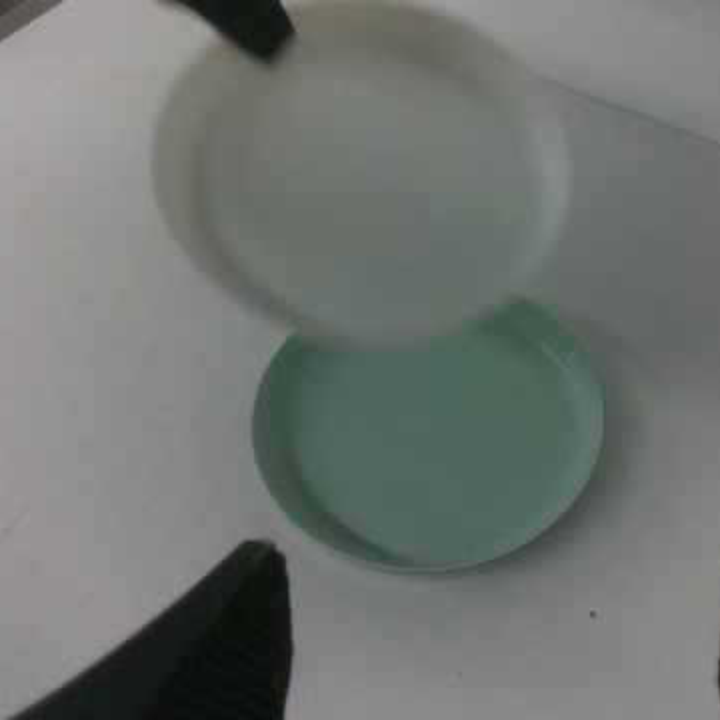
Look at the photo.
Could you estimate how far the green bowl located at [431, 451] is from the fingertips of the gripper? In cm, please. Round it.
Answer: 36 centimeters
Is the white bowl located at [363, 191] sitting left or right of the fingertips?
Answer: Left
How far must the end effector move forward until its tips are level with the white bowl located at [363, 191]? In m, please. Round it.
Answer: 0.32 meters
